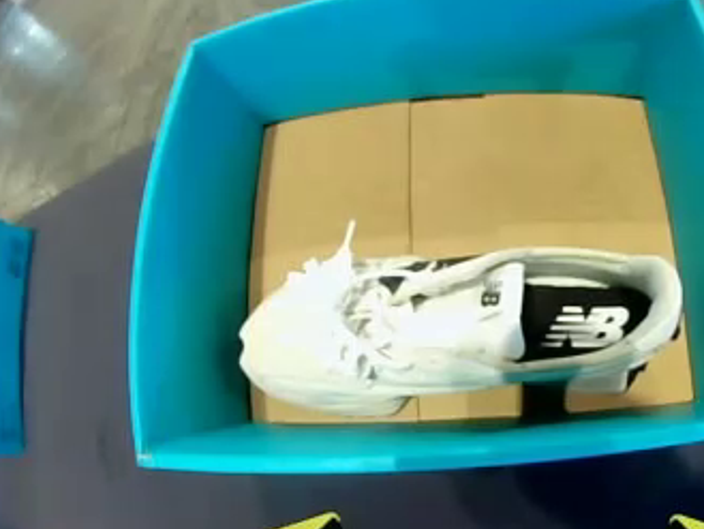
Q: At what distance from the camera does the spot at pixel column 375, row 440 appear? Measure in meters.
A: 0.238 meters
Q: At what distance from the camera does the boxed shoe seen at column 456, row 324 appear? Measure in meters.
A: 0.219 meters
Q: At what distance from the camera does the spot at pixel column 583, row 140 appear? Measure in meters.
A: 0.333 meters
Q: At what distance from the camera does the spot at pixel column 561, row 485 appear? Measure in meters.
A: 0.268 meters
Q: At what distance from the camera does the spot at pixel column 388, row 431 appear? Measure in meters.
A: 0.272 meters
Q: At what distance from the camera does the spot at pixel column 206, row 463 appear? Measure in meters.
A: 0.213 meters
